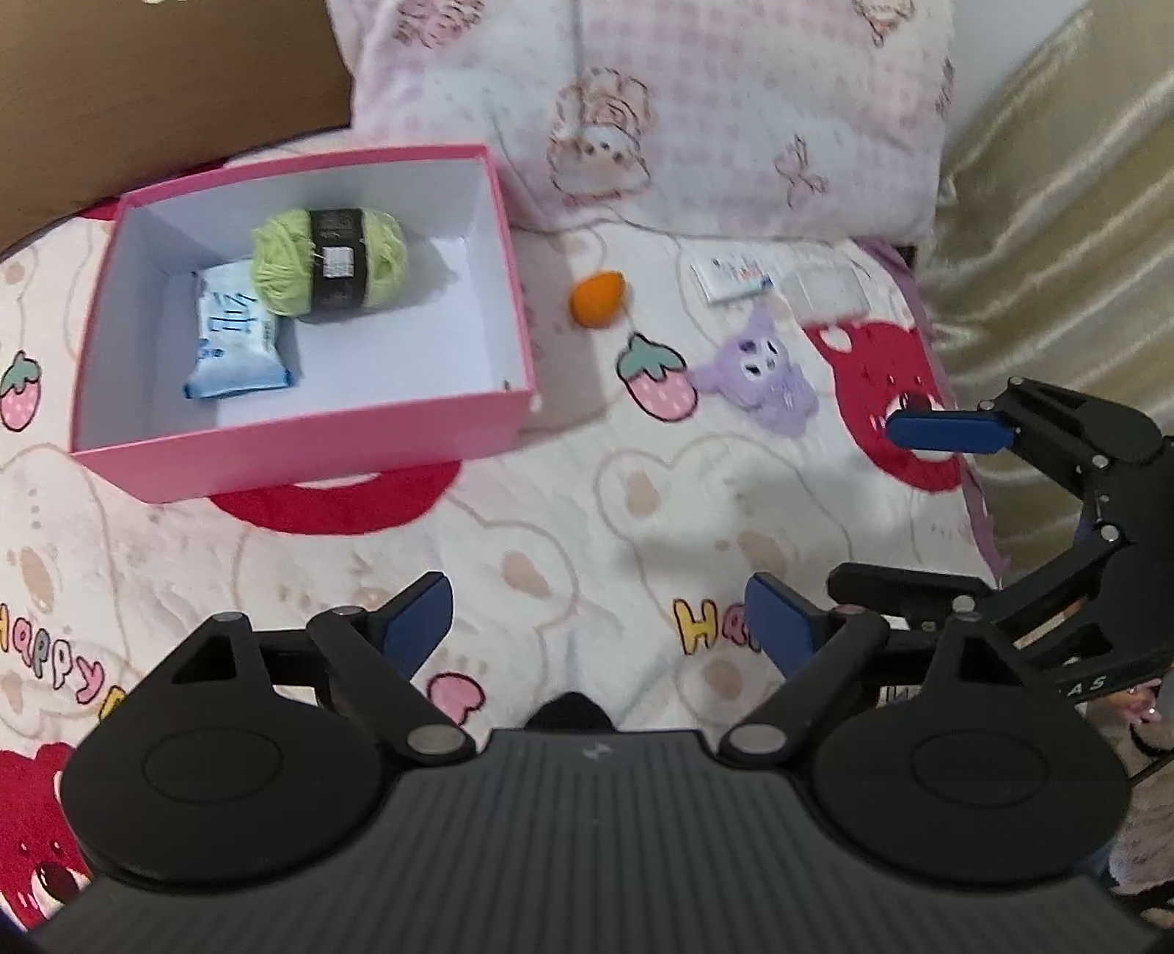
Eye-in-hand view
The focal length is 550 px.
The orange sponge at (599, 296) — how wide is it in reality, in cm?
4.8 centimetres

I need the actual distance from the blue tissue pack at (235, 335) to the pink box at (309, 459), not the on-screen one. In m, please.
0.128 metres

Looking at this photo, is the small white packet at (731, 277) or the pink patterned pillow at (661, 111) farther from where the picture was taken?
the small white packet

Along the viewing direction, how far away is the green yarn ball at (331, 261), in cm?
33.1 centimetres

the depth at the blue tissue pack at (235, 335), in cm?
33.3 centimetres

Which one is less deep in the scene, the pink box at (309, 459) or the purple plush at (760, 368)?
the pink box

